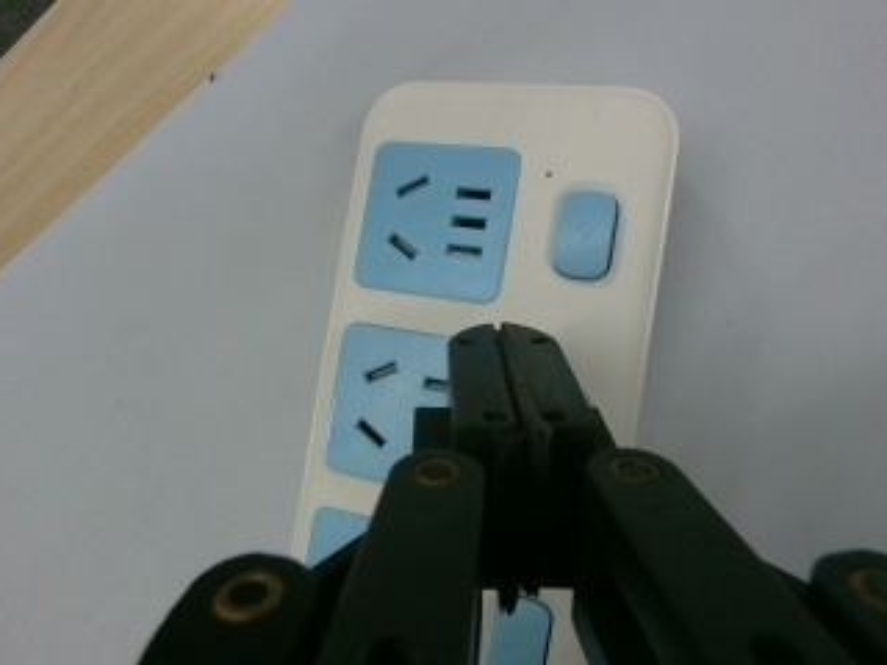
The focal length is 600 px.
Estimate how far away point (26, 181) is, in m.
0.239
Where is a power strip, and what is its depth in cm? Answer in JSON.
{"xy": [647, 320], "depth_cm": 12.0}
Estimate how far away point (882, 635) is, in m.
0.050
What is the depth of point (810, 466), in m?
0.135
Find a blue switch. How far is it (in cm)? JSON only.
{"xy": [583, 234], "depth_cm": 12.4}
